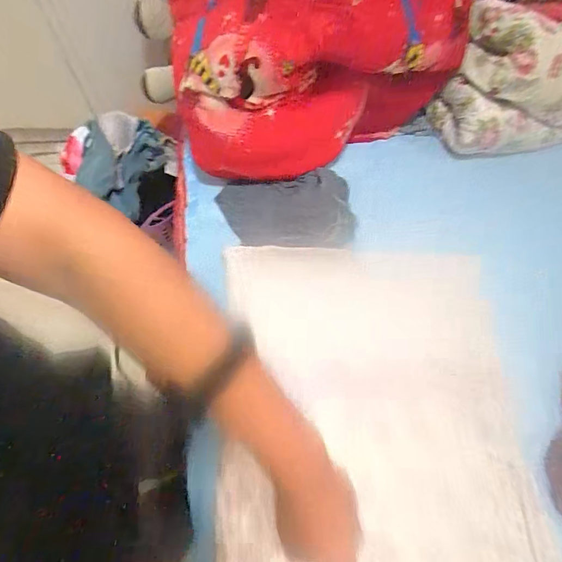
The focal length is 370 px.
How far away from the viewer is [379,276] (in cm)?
92.4

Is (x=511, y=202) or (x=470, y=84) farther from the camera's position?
(x=511, y=202)

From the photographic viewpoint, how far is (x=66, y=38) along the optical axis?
121.8 centimetres

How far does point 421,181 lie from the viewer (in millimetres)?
1208

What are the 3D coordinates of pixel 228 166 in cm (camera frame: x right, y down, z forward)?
(-14.6, -31.7, 103.8)

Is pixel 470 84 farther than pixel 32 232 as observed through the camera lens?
Yes

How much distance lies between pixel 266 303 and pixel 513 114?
2.917 ft

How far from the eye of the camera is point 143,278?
249 mm

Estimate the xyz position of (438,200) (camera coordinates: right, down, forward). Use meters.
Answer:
(0.520, -0.268, 1.236)

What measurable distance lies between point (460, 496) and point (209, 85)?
3.539 ft

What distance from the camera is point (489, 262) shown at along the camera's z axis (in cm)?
122.8

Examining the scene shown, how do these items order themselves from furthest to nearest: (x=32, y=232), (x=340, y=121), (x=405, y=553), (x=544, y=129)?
(x=544, y=129)
(x=340, y=121)
(x=405, y=553)
(x=32, y=232)

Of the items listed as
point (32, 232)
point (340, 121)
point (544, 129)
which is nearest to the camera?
point (32, 232)

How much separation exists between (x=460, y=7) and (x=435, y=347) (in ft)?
2.802

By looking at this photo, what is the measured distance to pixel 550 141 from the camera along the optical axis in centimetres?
112.9

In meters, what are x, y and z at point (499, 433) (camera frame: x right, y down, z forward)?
(0.479, 0.334, 0.819)

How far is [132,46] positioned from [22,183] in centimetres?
124.8

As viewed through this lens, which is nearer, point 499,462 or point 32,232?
point 32,232

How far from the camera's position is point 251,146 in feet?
3.178

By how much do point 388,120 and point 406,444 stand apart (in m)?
0.963

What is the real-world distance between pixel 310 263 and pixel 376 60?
63.0 centimetres

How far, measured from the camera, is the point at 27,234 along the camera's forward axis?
219 millimetres

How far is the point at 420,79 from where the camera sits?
1.126 metres
